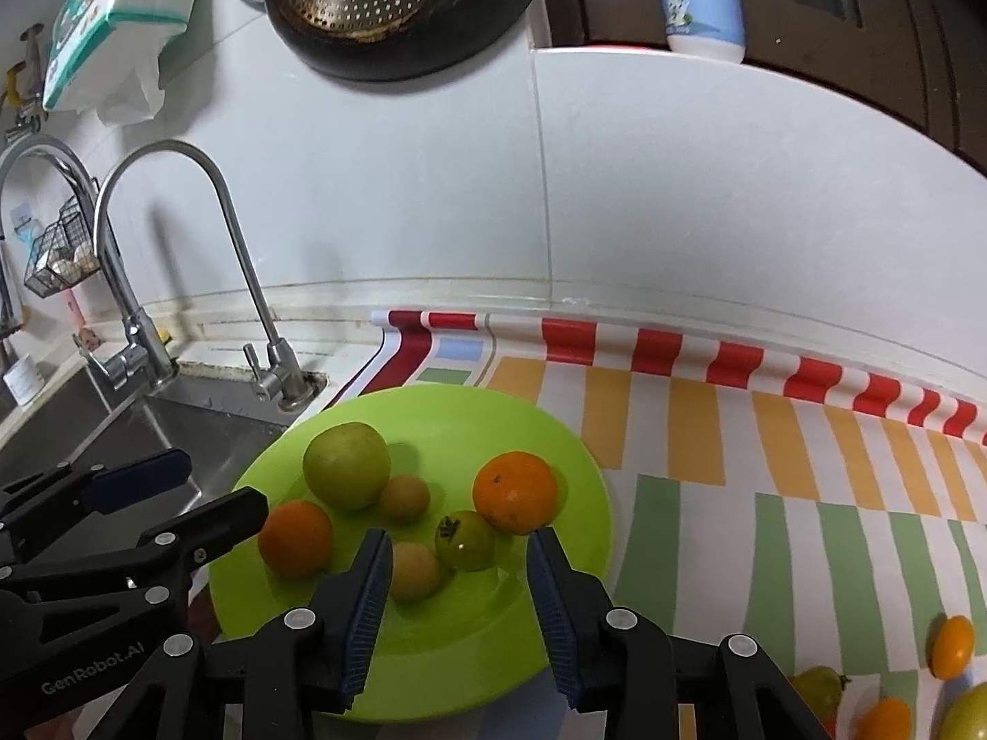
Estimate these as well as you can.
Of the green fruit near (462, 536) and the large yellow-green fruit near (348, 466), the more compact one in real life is the green fruit.
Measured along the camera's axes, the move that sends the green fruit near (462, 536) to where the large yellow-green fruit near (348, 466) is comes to 0.06 m to the left, 0.03 m up and 0.03 m forward.
